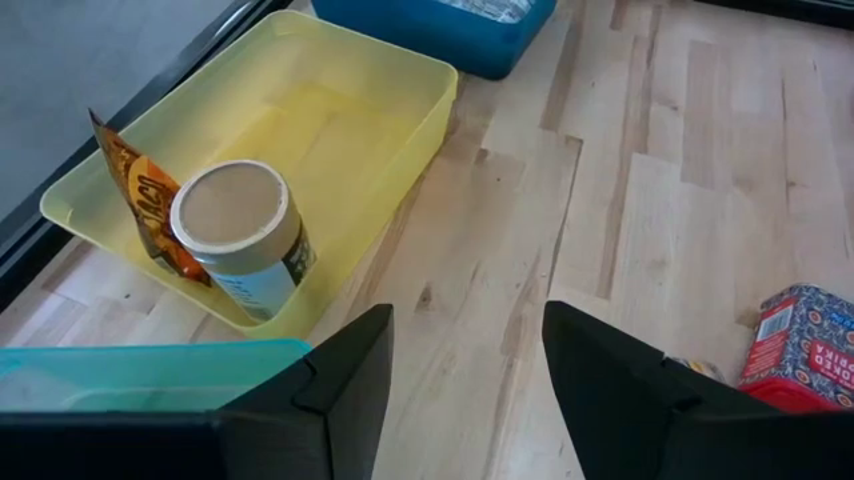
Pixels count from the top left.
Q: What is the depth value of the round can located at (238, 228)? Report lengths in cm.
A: Around 21 cm
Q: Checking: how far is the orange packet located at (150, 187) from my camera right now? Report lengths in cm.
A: Around 26 cm
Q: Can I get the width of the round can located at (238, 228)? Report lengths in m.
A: Around 0.06 m
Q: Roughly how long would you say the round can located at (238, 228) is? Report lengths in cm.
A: Around 8 cm
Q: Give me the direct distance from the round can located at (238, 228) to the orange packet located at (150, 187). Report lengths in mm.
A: Around 96 mm
